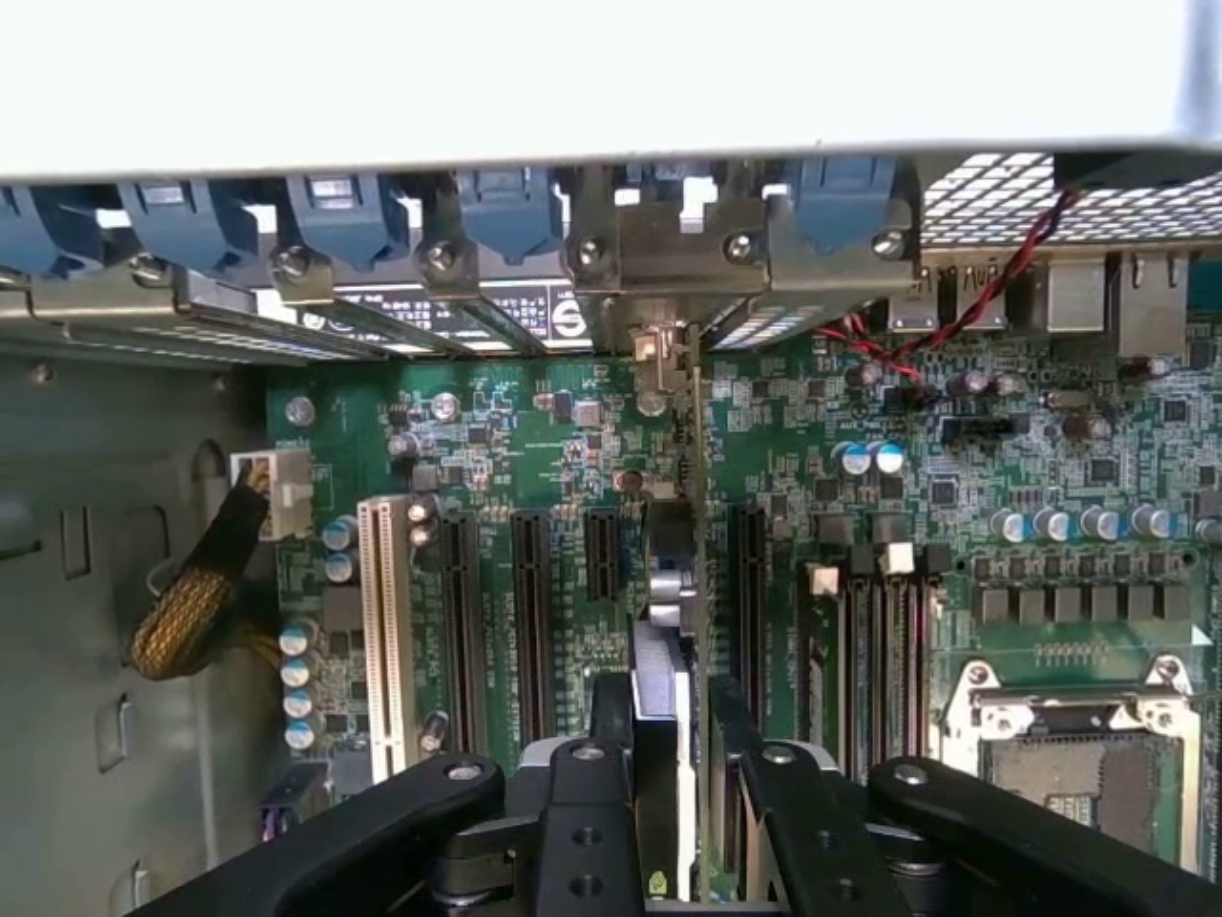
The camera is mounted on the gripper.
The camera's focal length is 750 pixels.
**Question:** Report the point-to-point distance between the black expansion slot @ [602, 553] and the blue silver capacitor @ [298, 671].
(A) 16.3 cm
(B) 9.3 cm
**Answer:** B

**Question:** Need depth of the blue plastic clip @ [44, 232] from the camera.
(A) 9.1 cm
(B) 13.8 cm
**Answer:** A

